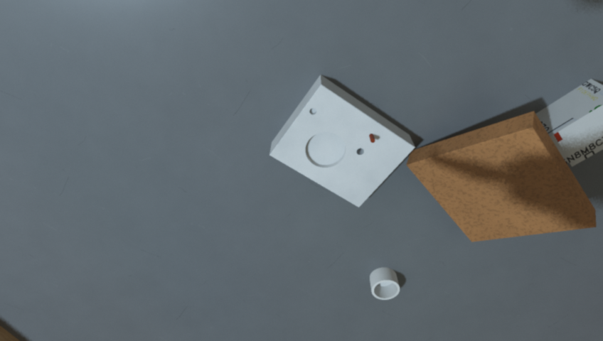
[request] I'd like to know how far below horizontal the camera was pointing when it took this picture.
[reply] 59 deg.
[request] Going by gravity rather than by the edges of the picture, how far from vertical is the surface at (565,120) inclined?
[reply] 0 deg.
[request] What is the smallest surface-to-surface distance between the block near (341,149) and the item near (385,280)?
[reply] 4 inches.
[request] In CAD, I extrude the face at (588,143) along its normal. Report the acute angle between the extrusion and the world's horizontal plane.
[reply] 90 deg.
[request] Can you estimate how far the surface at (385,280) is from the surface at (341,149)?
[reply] 7 inches.
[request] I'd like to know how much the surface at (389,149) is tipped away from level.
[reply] 0 deg.
